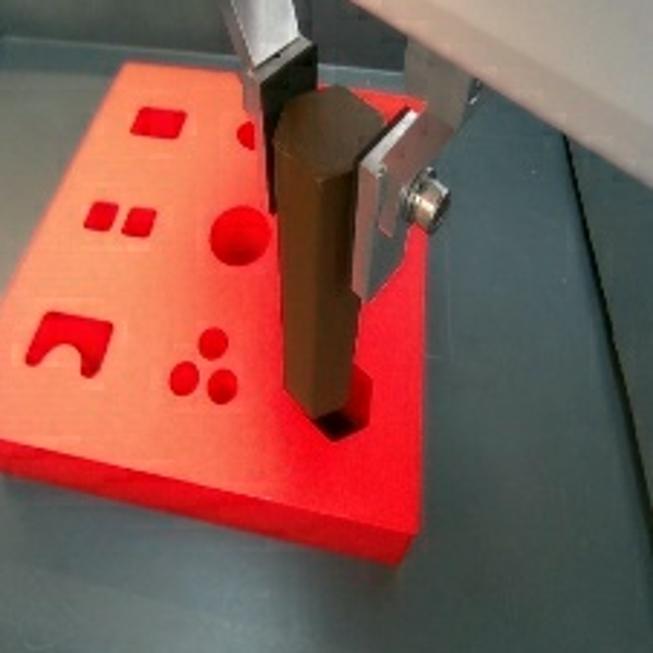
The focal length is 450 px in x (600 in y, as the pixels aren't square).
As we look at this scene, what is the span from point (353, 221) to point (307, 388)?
0.07 meters

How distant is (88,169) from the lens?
28.2 centimetres

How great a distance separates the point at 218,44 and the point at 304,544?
0.35 meters

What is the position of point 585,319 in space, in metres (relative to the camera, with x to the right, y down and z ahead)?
(0.173, -0.004, 0.310)

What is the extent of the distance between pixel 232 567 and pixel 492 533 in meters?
0.14

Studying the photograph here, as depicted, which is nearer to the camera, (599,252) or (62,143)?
(599,252)

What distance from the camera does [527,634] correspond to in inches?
8.95

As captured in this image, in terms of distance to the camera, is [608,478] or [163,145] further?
[163,145]

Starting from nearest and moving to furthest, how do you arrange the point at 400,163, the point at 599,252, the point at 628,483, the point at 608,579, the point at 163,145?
the point at 400,163, the point at 608,579, the point at 628,483, the point at 163,145, the point at 599,252

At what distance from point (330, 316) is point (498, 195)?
0.25 metres

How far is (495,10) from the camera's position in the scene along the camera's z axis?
0.07 metres

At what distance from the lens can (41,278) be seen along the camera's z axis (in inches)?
9.65

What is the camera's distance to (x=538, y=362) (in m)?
0.29

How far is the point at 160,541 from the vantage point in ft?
0.78

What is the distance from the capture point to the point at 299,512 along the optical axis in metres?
0.20

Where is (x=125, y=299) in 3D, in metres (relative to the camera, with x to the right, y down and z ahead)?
(-0.110, -0.011, 0.242)

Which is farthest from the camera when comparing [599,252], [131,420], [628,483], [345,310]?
[599,252]

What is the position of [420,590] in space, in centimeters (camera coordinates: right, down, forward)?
(4.8, 10.2, 23.3)

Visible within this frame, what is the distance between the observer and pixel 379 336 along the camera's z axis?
0.24 metres

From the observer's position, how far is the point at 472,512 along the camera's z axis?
0.25m

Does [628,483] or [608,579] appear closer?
[608,579]

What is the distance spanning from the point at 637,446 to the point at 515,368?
7.3 cm

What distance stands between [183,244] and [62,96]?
0.23 metres
